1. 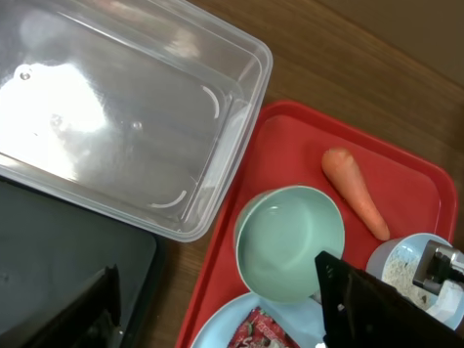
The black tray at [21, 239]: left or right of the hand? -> left
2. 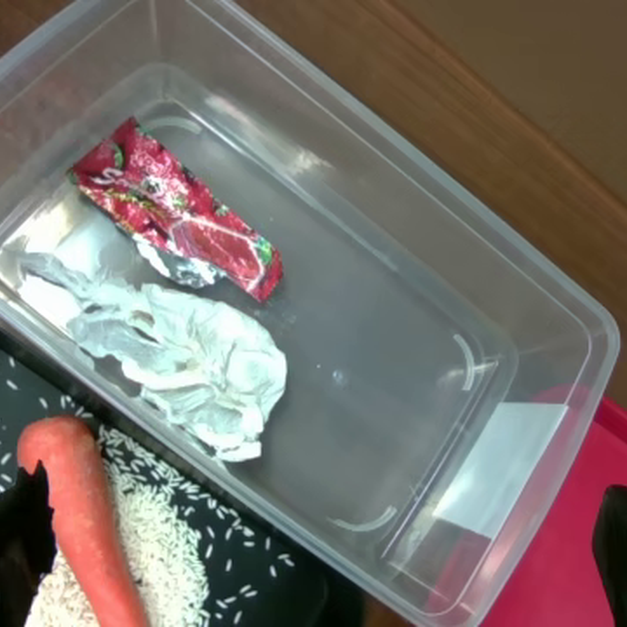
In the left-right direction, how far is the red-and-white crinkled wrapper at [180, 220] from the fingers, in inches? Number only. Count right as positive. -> -3.5
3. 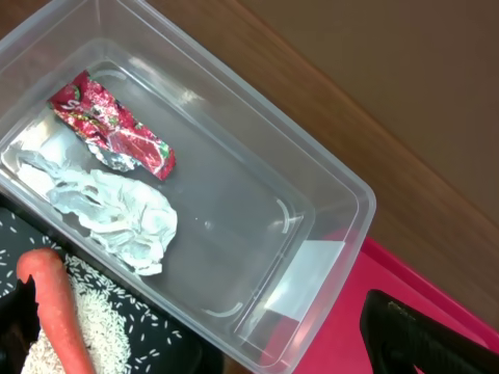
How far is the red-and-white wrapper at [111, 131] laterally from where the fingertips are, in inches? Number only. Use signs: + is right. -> -3.6
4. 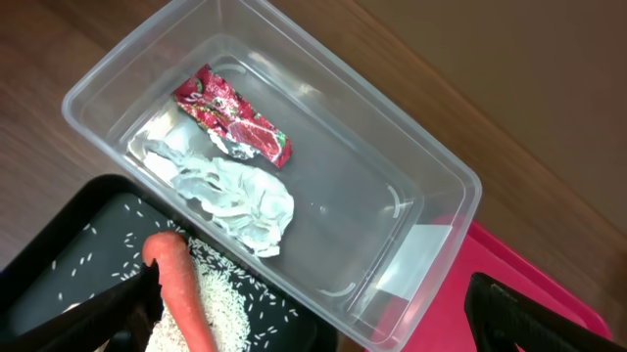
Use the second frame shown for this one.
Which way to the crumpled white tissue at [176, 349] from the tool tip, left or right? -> left
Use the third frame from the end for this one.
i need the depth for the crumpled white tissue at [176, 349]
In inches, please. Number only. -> 12.2
